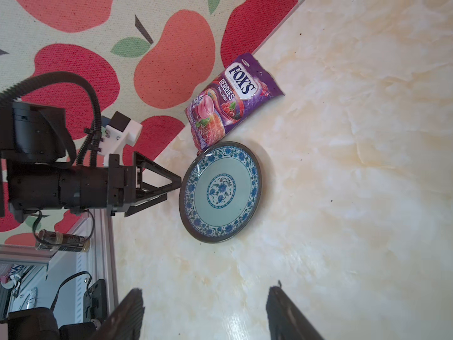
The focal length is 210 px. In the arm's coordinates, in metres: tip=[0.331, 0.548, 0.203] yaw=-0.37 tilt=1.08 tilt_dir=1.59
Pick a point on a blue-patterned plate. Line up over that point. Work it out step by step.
Blue-patterned plate: pixel (220, 190)
Where the gripper would land: (301, 297)
Gap right in the picture ≈ -0.090 m
Gap up in the picture ≈ 0.142 m
Picture right, in the arm's axes = (cos(yaw), sin(yaw)) = (cos(-0.37), sin(-0.37)) = (0.932, -0.362)
Picture up, in the arm's axes = (-sin(yaw), cos(yaw)) = (0.362, 0.932)
Move = gap right · picture right + gap up · picture up = -0.090 · (0.932, -0.362) + 0.142 · (0.362, 0.932) = (-0.032, 0.165) m
Goal = tip + move = (0.331, 0.548) + (-0.032, 0.165) = (0.299, 0.713) m
Length of the move = √((-0.032)² + 0.165²) = 0.168 m
Lined up before the move (within 0.02 m)? 0.168 ≥ 0.02, so no
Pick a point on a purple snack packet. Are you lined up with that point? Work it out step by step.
Purple snack packet: pixel (243, 86)
Where the gripper would land: (301, 297)
Gap right in the picture ≈ -0.019 m
Gap up in the picture ≈ 0.283 m
Picture right, in the arm's axes = (cos(yaw), sin(yaw)) = (cos(-0.37), sin(-0.37)) = (0.932, -0.362)
Picture up, in the arm's axes = (-sin(yaw), cos(yaw)) = (0.362, 0.932)
Move = gap right · picture right + gap up · picture up = -0.019 · (0.932, -0.362) + 0.283 · (0.362, 0.932) = (0.085, 0.271) m
Goal = tip + move = (0.331, 0.548) + (0.085, 0.271) = (0.416, 0.819) m
Length of the move = √(0.085² + 0.271²) = 0.284 m
Lined up (within 0.02 m)? 0.284 ≥ 0.02, so no
